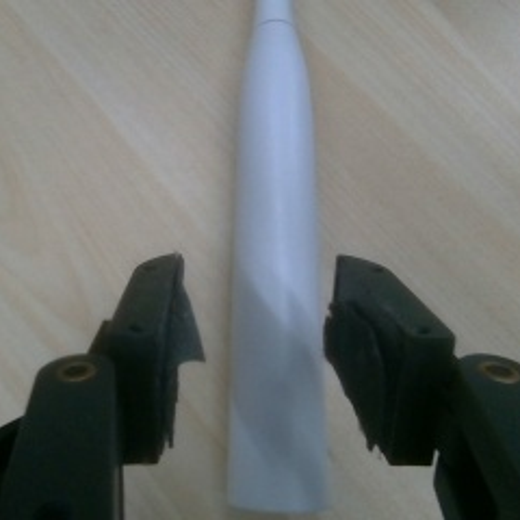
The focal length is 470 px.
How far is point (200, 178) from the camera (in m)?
0.163
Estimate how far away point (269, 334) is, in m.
0.133
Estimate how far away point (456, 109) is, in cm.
17.4
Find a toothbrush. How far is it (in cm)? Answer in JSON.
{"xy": [276, 464], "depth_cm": 12.6}
